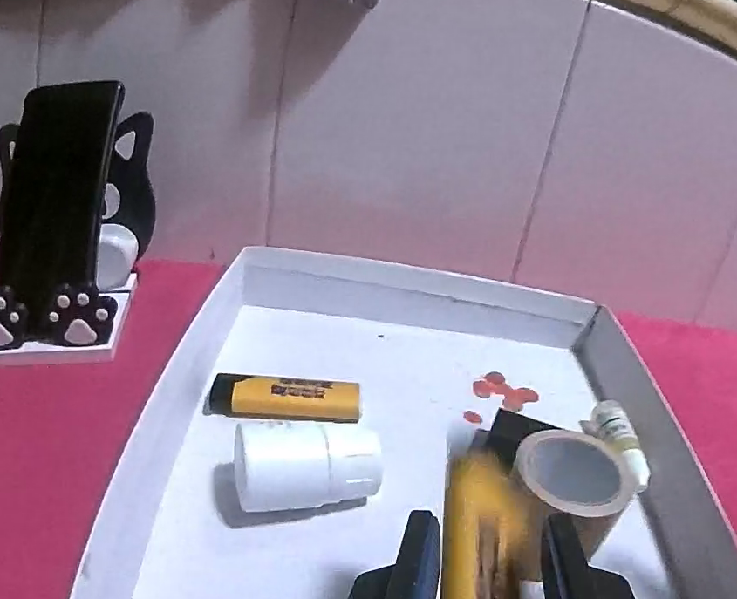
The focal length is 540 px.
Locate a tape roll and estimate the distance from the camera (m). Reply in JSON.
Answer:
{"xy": [567, 478], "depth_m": 0.189}

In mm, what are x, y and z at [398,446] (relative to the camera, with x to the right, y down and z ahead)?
(14, 72, 258)

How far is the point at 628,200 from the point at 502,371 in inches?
7.26

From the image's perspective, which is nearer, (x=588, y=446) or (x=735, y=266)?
(x=588, y=446)

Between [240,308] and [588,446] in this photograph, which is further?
[240,308]

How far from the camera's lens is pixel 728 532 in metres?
0.175

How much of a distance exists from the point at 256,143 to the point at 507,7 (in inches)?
7.54

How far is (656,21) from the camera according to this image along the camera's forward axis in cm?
35.4

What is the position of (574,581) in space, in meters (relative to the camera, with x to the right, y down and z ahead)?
(0.034, 0.048, 0.078)

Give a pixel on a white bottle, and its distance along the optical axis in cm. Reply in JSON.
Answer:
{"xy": [302, 469], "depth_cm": 19.8}

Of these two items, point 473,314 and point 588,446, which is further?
point 473,314

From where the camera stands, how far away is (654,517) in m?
0.226

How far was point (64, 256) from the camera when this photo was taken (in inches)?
11.35

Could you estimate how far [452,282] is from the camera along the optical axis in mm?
349

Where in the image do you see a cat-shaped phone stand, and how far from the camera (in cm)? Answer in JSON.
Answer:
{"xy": [66, 242], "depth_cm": 28.9}

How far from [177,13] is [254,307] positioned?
0.214m

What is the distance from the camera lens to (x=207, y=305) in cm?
27.8

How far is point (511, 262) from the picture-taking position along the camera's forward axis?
0.412 meters

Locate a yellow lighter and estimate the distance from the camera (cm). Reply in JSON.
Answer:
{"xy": [289, 397], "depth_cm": 26.1}

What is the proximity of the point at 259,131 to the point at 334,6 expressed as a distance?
9.8 cm

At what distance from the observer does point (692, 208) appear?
0.388 metres
